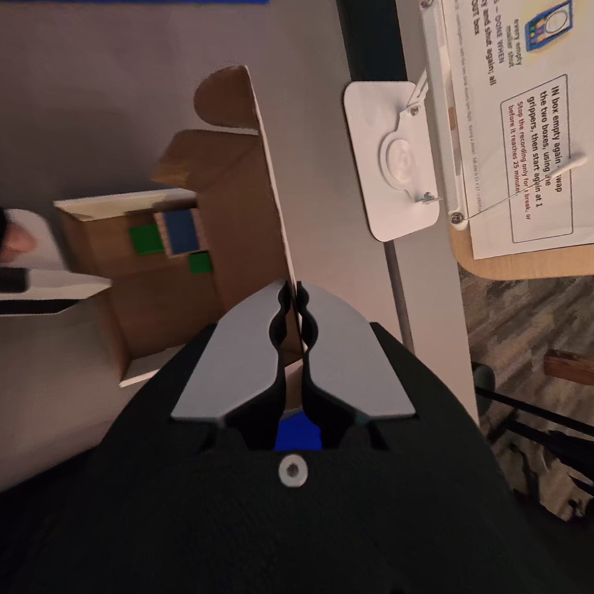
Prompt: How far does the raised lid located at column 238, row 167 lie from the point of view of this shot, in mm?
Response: approx. 179 millimeters

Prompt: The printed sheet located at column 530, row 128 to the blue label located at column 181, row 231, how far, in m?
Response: approx. 0.322 meters

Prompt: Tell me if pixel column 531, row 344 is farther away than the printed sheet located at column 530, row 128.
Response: yes

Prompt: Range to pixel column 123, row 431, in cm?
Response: approx. 6.1 centimeters

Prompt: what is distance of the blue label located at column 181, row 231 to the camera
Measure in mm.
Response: approx. 236 millimeters

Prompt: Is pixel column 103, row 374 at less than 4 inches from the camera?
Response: no

